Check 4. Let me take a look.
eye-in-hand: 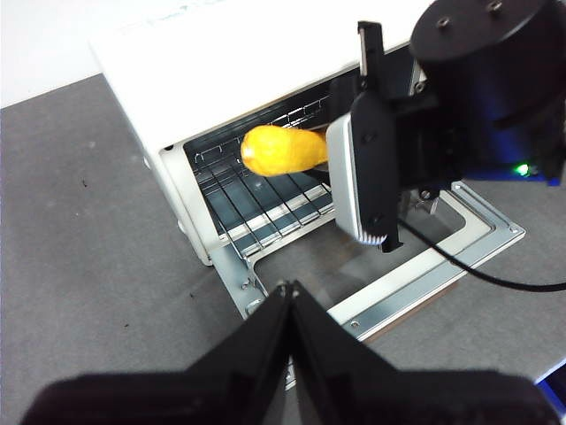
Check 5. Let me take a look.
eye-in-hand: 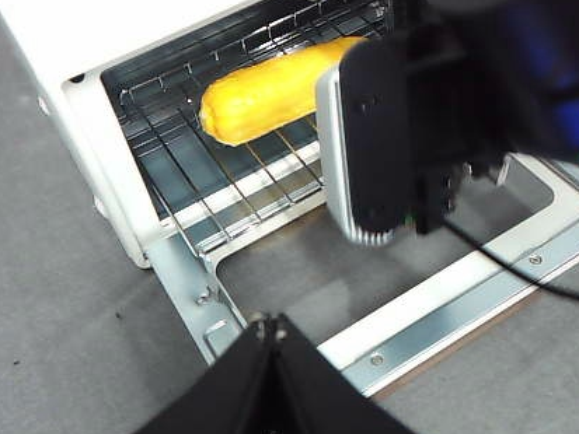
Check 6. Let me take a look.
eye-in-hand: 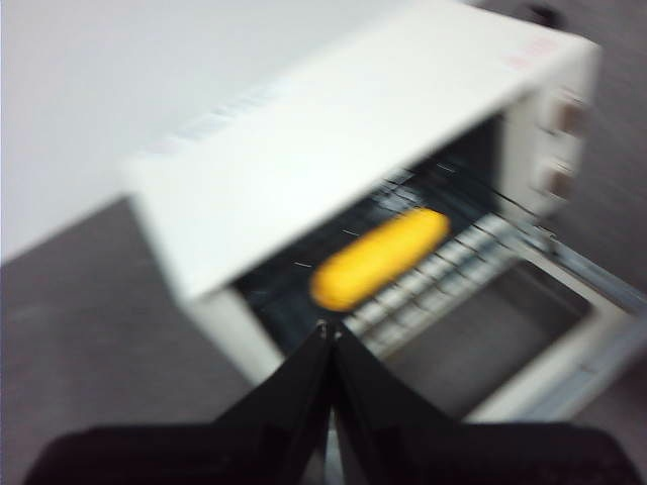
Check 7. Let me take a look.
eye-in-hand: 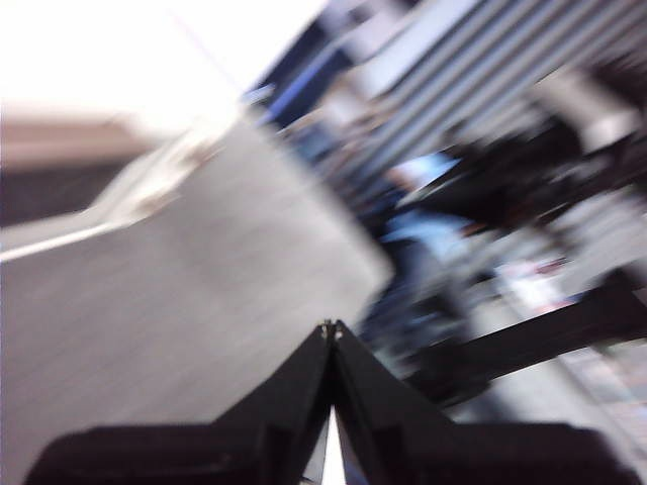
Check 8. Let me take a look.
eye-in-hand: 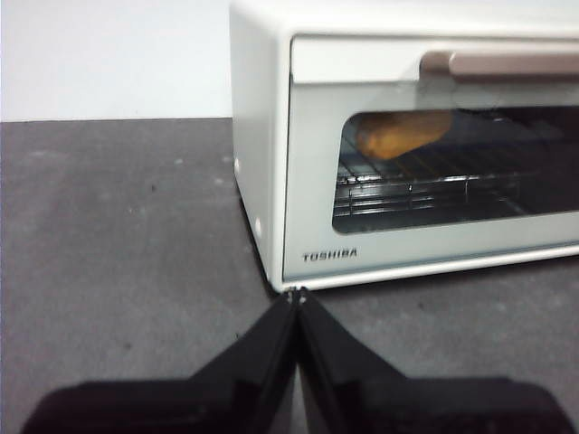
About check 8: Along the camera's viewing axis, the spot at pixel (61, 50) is 61 cm out.
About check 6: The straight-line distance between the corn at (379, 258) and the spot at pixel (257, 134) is 15 cm.
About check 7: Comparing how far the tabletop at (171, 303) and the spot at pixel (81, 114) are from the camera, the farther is the tabletop at (171, 303).
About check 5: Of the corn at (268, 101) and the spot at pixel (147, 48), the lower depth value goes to the spot at pixel (147, 48).
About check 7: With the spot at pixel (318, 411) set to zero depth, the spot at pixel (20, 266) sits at 29 cm.
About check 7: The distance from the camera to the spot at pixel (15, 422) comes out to 31 cm.
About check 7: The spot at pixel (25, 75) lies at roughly 22 cm from the camera.
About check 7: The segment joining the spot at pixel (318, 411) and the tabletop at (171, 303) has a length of 42 cm.
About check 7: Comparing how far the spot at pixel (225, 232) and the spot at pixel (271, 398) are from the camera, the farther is the spot at pixel (225, 232).
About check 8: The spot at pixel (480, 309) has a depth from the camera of 33 cm.
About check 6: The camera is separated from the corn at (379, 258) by 39 cm.
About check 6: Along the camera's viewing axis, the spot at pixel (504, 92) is 34 cm out.
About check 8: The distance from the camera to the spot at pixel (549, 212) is 33 cm.
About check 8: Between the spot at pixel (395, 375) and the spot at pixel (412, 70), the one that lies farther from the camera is the spot at pixel (412, 70).
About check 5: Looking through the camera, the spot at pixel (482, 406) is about 39 cm away.
